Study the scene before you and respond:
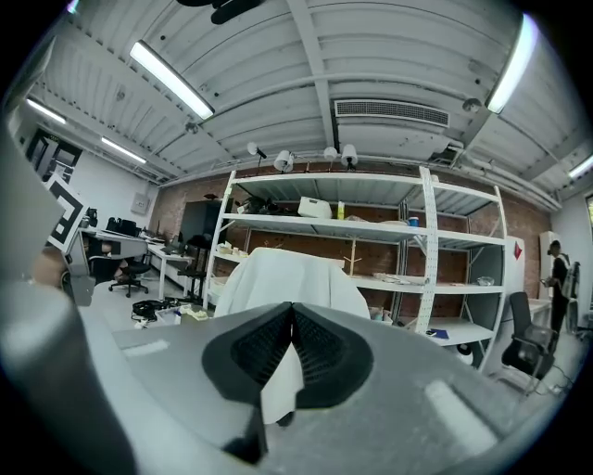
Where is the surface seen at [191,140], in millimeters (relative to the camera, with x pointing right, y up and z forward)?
(-1919, 1764, 1970)

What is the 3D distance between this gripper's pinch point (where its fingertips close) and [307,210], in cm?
106.2

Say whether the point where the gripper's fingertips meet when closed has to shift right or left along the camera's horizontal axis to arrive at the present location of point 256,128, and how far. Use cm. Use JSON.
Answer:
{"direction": "left", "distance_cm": 55.5}

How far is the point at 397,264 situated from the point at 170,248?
3.29 metres

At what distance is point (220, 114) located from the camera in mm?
1480

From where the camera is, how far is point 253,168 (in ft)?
7.43

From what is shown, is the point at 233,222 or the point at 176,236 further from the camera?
the point at 176,236

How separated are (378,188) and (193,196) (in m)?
3.44

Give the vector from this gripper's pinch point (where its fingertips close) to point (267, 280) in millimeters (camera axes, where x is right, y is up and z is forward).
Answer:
(-66, -73, 262)

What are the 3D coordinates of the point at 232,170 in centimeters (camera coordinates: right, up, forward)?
(-115.4, 120.7, 235.7)

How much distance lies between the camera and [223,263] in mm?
2055

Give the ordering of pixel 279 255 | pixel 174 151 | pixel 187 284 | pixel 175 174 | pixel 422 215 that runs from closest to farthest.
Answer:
pixel 279 255
pixel 422 215
pixel 187 284
pixel 174 151
pixel 175 174

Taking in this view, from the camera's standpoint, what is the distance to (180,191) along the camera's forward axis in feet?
9.73

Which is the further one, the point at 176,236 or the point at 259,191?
the point at 176,236

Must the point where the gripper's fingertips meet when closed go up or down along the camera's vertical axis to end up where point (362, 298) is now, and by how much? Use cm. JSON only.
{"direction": "down", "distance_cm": 12.0}

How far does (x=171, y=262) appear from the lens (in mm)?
2443

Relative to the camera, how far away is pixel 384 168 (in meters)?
1.59

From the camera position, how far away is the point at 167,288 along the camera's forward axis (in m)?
2.10

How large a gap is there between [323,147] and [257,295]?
91.84 inches

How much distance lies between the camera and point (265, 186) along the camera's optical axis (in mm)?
1540

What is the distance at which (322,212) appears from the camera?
108.6 cm

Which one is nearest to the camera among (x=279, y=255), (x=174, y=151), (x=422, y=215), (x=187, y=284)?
(x=279, y=255)

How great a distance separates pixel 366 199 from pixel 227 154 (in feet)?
8.49

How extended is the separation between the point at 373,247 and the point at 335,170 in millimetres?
1148

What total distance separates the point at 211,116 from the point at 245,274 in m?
2.38

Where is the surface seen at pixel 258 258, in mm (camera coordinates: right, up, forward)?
(-111, -73, 424)

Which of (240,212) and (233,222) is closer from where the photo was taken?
(240,212)
